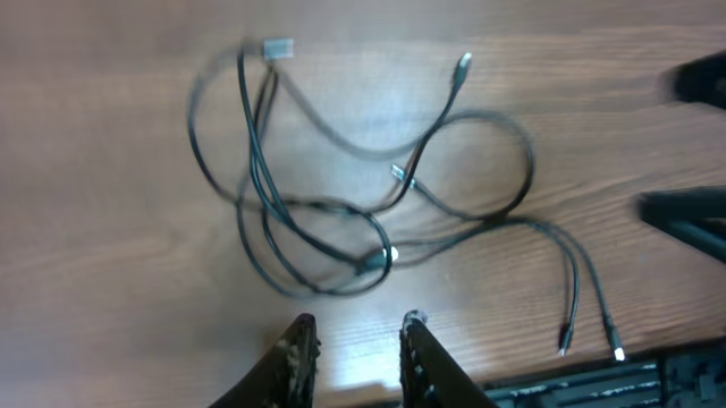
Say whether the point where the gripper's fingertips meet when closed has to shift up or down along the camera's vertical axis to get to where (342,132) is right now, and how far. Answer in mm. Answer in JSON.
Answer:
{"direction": "up", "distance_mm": 107}

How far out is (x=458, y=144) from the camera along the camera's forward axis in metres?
0.39

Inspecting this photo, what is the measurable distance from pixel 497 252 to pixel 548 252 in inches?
2.36

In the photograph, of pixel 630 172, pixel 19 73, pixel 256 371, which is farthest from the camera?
pixel 630 172

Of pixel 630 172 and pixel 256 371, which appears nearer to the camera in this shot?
pixel 256 371

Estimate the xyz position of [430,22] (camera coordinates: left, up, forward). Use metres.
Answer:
(-0.068, 0.188, 0.378)

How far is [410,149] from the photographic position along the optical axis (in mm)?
382

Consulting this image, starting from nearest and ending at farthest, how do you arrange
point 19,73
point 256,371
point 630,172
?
1. point 256,371
2. point 19,73
3. point 630,172

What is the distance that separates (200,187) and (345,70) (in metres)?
0.18

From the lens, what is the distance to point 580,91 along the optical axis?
0.40 metres

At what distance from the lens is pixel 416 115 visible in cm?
38.1

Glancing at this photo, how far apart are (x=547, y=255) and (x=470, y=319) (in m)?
0.11

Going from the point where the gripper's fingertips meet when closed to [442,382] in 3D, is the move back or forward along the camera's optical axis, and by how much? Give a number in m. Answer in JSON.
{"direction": "back", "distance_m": 0.033}

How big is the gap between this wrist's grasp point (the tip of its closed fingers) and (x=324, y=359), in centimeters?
31.6

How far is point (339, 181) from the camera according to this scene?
0.38 metres

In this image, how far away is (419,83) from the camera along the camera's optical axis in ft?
1.25

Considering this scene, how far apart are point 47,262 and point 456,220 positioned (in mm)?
403

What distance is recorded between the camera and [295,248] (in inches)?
14.67

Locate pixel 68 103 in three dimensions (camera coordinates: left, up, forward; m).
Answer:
(0.276, 0.095, 0.341)

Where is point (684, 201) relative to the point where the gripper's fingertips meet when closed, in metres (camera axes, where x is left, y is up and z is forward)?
(-0.127, 0.035, 0.048)

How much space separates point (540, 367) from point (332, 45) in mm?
415

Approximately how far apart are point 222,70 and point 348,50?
125 mm

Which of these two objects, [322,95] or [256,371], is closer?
[256,371]

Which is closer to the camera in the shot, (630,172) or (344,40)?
(344,40)

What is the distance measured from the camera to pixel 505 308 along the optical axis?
1.323 feet

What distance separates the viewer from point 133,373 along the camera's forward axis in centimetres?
35.9

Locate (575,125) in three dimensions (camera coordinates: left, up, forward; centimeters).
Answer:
(-23.3, 8.8, 40.3)
